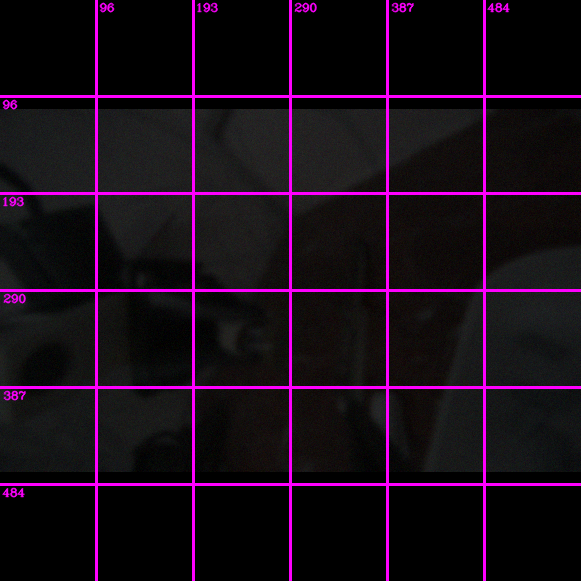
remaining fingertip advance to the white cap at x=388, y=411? Around 78 millimetres to go.
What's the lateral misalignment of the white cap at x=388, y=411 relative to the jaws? From here, 113 millimetres right.
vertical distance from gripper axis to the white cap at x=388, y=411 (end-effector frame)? Looks like 116 millimetres down.
